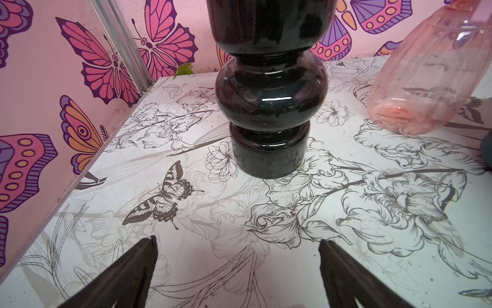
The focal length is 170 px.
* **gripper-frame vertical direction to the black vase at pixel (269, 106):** up
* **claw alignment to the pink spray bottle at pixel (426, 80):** right 197 mm, then up 69 mm
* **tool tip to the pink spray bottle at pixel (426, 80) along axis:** 129 mm
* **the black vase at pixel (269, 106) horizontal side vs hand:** right
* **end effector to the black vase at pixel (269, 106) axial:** 75 mm
